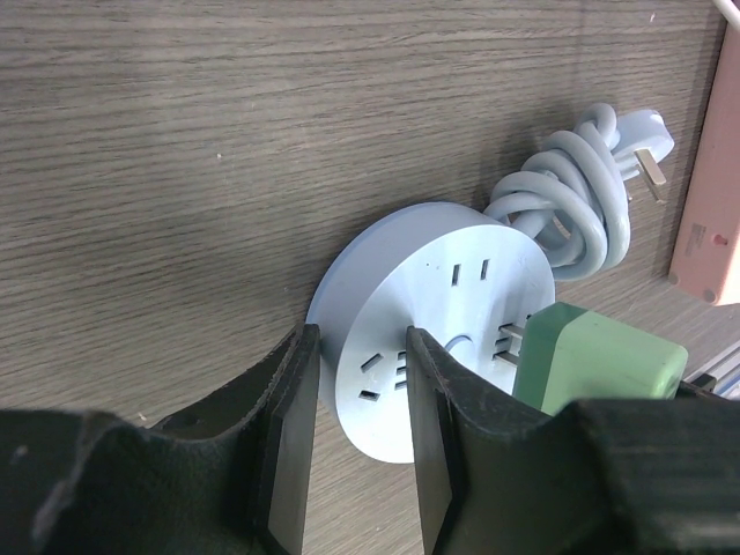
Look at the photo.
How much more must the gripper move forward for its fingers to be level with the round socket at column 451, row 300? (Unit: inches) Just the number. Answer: 0.5
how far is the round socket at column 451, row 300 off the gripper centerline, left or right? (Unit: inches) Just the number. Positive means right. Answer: +1.2
